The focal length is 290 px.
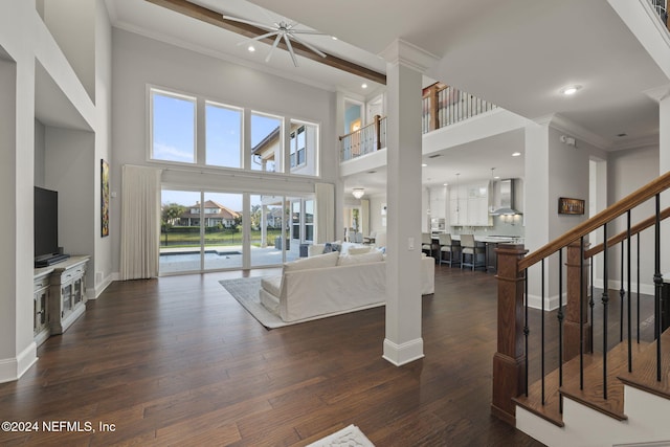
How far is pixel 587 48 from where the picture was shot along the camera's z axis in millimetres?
2541

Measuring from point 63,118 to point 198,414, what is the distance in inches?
177

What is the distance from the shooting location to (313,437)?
5.72 ft

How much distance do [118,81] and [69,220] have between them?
3635 millimetres

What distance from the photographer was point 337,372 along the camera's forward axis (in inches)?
98.3

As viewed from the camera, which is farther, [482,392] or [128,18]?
[128,18]

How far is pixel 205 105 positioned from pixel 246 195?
245 centimetres

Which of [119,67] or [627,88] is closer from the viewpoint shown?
[627,88]

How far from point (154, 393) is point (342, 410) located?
1.42m

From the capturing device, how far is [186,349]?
2914mm

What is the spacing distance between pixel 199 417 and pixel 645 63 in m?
4.80

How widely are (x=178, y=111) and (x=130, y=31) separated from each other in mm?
1781

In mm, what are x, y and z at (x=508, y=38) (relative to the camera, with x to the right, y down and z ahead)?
(1455, -1556, 2451)

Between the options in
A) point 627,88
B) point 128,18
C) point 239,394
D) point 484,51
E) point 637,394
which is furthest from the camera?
point 128,18

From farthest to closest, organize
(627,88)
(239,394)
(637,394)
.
1. (627,88)
2. (239,394)
3. (637,394)

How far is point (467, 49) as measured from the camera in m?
2.62

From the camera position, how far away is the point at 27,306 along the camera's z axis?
8.26 ft

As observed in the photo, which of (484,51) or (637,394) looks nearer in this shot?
(637,394)

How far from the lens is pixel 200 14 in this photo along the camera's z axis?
227 inches

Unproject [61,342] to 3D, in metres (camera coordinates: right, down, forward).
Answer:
(-2.85, 1.24, 3.04)

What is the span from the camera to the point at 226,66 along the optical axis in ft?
24.9

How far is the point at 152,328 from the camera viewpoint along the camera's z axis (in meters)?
3.47

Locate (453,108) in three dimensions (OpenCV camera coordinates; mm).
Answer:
(2292, -2221, 5629)
